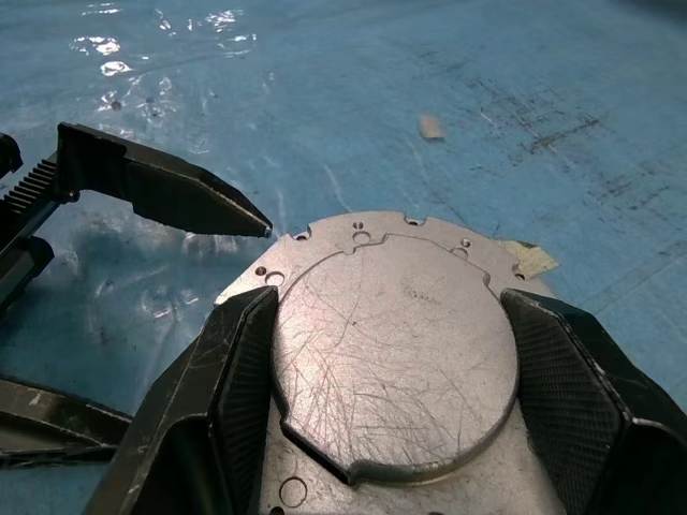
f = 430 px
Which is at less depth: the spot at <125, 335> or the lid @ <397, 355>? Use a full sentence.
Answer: Of the lid @ <397, 355> and the spot at <125, 335>, the one nearer the lens is the lid @ <397, 355>.
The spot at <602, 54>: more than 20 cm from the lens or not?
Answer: yes
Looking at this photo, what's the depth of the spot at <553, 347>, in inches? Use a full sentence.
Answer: The spot at <553, 347> sits 3.1 in from the camera.
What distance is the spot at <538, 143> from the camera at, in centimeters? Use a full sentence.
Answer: The spot at <538, 143> is at a depth of 21.6 cm.
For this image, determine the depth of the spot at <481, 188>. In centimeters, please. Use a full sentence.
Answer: The camera is separated from the spot at <481, 188> by 19.3 cm.
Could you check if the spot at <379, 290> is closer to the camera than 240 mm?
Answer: yes
